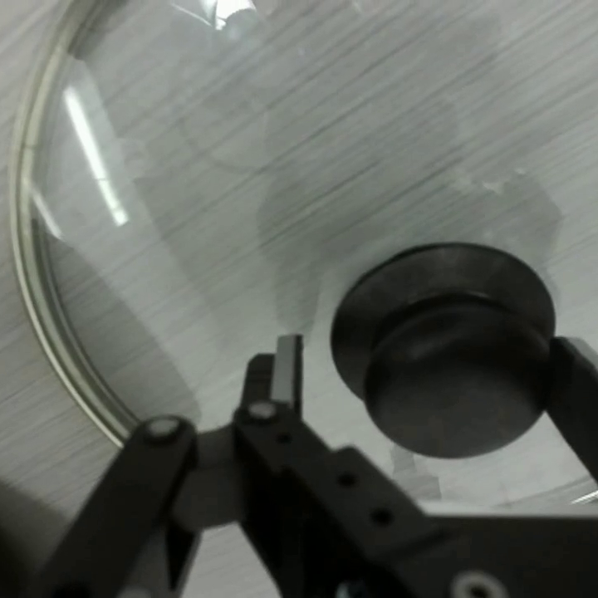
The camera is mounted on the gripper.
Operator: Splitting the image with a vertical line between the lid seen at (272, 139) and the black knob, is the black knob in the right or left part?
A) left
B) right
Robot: B)
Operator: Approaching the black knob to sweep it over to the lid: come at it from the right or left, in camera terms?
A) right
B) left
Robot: A)
